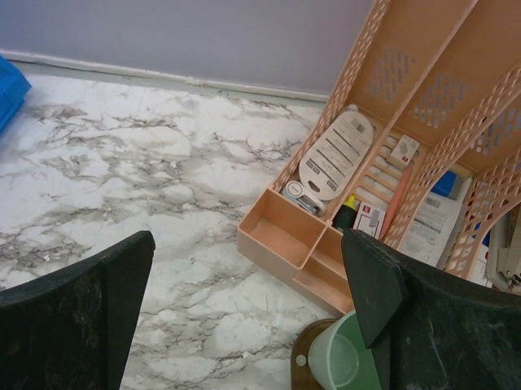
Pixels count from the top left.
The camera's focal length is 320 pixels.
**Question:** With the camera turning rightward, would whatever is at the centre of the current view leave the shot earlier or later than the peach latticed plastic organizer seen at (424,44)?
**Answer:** Earlier

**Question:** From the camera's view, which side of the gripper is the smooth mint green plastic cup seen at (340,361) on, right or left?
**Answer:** Right

